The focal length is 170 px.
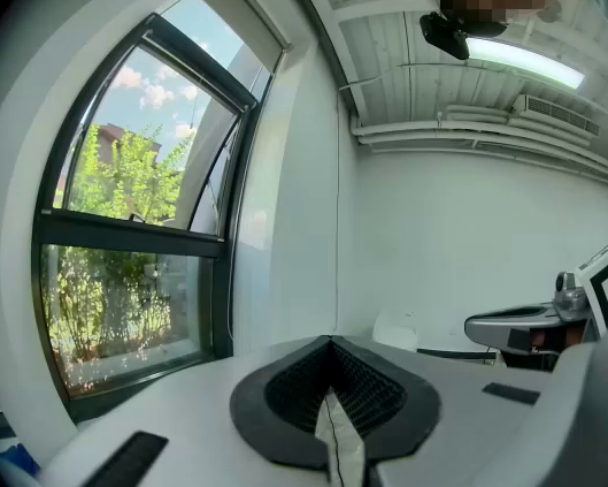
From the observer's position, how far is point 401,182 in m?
1.726

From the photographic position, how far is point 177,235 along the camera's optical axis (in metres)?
0.628

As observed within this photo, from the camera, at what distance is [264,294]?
71.5cm

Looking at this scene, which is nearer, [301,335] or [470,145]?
[301,335]

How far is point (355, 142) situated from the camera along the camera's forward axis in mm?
1849

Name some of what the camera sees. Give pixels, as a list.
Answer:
- ceiling strip lamp [524, 61]

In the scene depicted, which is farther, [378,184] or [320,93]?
[378,184]

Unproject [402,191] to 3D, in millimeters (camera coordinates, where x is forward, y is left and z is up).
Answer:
(1714, -1092, 596)

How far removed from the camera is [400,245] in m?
1.691

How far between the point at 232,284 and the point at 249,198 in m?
0.413

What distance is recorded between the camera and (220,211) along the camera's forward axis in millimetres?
784

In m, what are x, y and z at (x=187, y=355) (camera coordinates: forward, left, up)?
(0.744, 0.629, -0.572)

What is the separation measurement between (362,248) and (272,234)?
4.582 feet

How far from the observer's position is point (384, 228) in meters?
1.781

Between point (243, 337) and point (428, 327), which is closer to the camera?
point (243, 337)

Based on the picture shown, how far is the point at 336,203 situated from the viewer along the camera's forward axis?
1360 mm

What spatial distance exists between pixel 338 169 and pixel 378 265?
1095 mm

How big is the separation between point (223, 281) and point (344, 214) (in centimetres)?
114.6
